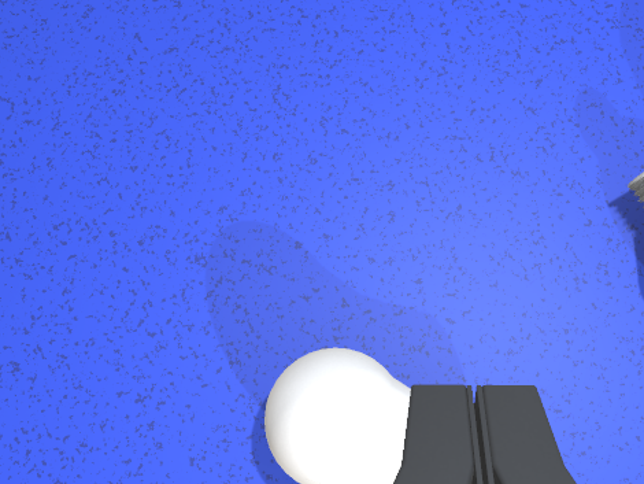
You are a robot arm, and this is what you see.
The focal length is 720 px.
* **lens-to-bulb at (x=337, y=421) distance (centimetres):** 20.5
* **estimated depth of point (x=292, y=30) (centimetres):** 29.3
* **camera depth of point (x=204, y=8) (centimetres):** 29.7
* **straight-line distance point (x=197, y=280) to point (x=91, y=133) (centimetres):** 7.3
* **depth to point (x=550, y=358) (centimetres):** 25.1
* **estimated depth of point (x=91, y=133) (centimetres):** 28.3
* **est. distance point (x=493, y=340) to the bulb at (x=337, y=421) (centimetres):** 7.6
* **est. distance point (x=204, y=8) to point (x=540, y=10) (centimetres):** 13.7
